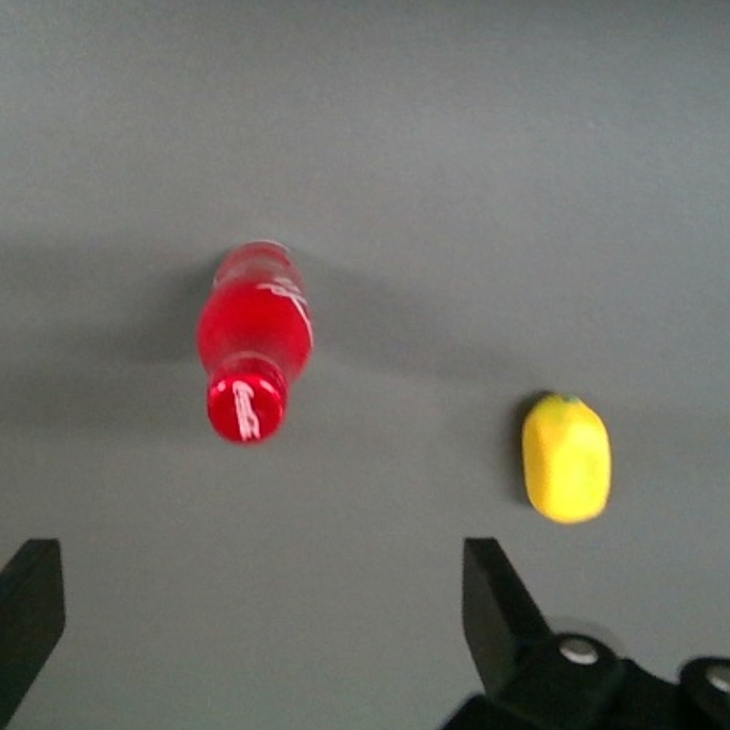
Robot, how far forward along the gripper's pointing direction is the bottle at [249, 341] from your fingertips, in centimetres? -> 10.1 cm.
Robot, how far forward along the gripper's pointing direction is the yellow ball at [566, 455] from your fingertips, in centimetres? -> 23.5 cm.
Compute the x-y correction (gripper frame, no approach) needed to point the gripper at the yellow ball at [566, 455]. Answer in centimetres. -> 16.5 cm to the right / 5.7 cm down.
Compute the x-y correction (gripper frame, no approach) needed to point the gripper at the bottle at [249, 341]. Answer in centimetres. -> 0.8 cm to the left / 3.2 cm up.
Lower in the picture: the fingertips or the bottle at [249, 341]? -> The fingertips.
